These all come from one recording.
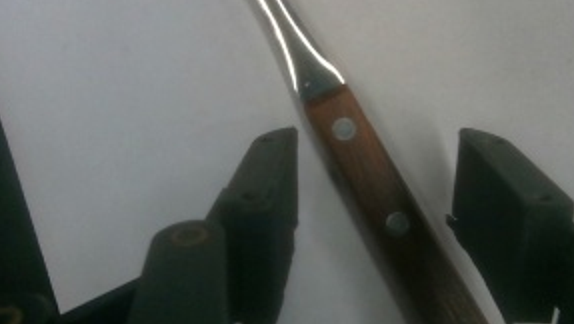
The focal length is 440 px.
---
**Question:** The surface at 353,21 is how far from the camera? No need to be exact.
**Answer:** 12 cm

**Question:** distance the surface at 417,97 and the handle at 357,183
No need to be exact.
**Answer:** 3 cm

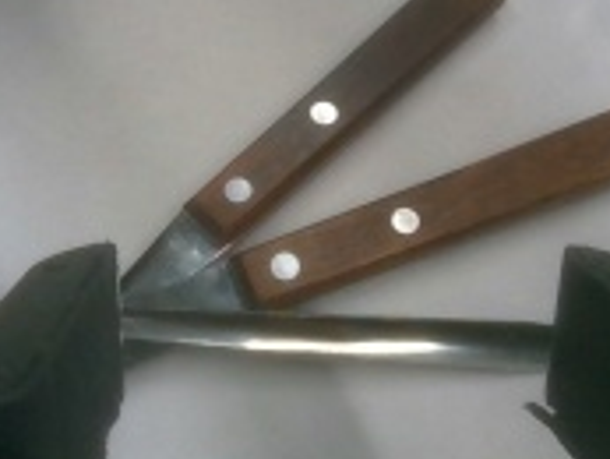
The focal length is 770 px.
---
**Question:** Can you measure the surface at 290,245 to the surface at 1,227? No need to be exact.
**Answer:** 6 cm

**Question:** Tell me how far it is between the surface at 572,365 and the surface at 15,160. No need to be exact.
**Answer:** 13 cm

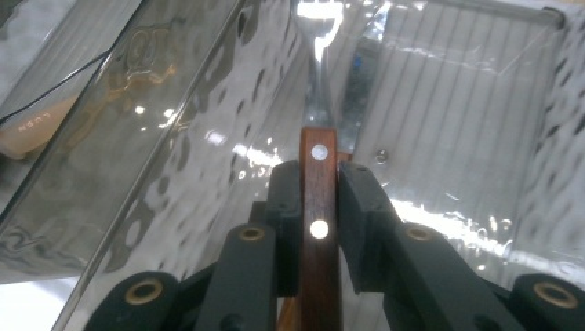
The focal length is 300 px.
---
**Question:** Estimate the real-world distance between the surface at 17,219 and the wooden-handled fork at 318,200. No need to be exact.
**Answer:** 11 cm

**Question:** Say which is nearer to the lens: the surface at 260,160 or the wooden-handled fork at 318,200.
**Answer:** the wooden-handled fork at 318,200

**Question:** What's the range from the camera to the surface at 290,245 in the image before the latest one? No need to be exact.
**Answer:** 16 cm

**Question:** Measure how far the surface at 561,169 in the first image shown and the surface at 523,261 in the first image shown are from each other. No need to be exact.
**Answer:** 6 cm

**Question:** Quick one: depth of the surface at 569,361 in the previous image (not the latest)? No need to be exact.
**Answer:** 10 cm

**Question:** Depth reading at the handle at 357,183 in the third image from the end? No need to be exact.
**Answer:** 11 cm

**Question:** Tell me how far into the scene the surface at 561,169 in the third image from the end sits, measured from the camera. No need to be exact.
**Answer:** 11 cm

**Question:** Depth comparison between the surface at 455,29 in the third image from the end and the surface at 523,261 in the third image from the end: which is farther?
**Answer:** the surface at 455,29 in the third image from the end

